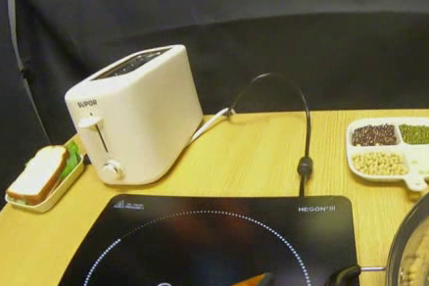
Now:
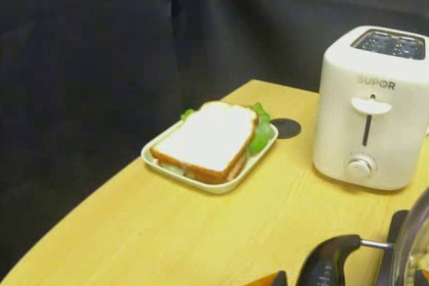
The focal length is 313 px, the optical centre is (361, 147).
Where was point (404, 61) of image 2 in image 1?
[119, 77]
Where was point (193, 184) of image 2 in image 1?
[29, 208]
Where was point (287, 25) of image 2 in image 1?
hidden
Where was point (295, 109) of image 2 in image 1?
hidden
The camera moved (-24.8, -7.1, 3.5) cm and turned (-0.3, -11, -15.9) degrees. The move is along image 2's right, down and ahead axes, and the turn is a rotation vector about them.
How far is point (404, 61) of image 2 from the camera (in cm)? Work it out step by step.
Same point in image 1: (119, 77)
Lens distortion: too large to triangulate
Depth by eye ≈ 29.1 cm
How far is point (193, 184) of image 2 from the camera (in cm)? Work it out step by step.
Same point in image 1: (29, 208)
Lens distortion: too large to triangulate
Depth by eye ≈ 30.1 cm
